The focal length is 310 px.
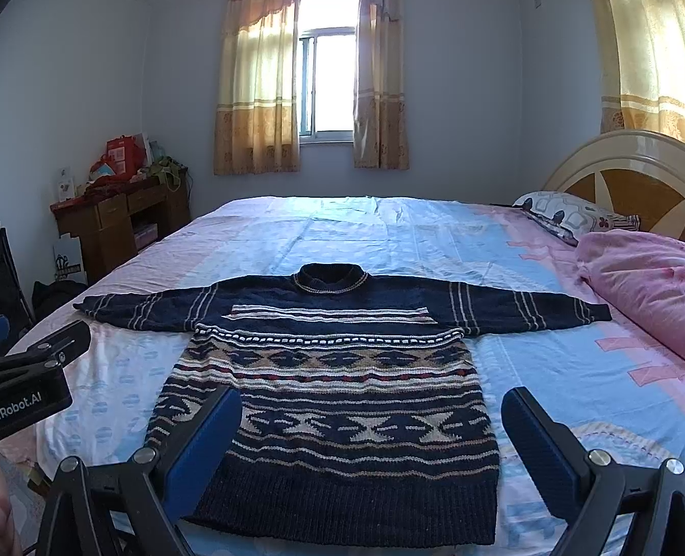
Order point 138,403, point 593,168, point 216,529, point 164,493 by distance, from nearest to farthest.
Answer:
point 164,493 → point 216,529 → point 138,403 → point 593,168

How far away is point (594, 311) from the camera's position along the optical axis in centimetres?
51.8

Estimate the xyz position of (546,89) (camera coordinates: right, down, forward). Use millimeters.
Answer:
(1313, -1301, 1486)

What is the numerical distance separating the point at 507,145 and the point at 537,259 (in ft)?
5.722

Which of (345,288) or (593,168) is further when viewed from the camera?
(593,168)

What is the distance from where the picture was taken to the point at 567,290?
24.60 inches

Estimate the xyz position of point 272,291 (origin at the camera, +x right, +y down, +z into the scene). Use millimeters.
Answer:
(-148, 27, 651)

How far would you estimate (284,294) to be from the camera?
63.6cm

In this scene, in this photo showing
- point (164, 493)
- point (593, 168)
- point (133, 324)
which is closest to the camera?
point (164, 493)

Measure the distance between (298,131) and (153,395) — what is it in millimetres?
2271

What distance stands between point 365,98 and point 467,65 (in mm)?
851

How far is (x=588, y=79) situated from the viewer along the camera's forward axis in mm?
1013

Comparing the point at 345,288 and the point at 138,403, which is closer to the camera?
the point at 138,403

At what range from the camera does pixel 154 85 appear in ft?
6.932

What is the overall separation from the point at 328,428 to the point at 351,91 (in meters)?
2.428

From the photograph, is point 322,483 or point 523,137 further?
point 523,137

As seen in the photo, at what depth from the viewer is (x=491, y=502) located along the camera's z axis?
0.664ft

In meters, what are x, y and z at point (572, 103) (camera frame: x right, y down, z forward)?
(1.273, -1.042, 1.230)

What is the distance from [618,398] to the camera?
0.953ft

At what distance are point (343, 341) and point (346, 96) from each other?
7.408 feet

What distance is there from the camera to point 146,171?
6.899 feet

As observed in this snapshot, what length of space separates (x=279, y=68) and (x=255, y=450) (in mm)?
2519

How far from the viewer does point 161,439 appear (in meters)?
0.276
